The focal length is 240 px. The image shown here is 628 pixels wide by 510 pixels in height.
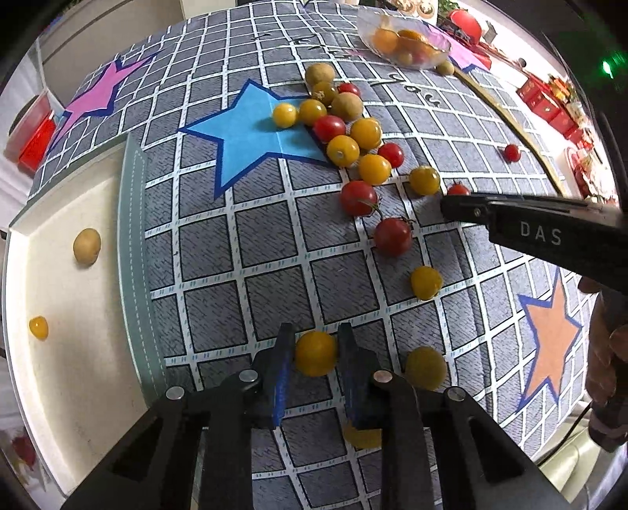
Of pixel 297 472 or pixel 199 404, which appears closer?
pixel 199 404

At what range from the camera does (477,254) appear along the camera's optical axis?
155mm

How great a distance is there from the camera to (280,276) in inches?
5.50

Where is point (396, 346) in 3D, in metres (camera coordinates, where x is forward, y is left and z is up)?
(0.136, -0.048, -0.047)

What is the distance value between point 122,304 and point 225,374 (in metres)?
0.070

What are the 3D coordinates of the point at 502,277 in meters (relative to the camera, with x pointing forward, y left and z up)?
(0.155, -0.151, -0.008)

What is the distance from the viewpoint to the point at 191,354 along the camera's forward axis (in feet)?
0.406

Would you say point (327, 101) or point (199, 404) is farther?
point (327, 101)

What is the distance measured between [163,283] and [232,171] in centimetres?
8.9

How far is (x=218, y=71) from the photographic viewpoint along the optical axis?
6.99 inches

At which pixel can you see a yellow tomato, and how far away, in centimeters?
(316, 353), 11.1 centimeters

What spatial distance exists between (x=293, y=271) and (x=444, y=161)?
0.520ft

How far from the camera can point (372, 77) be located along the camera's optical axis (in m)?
0.193

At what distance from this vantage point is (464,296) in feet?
0.480

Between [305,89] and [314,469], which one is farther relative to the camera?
[305,89]

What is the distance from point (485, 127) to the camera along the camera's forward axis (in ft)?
0.651

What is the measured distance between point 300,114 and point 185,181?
98mm

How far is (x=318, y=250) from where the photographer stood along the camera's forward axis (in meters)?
0.144
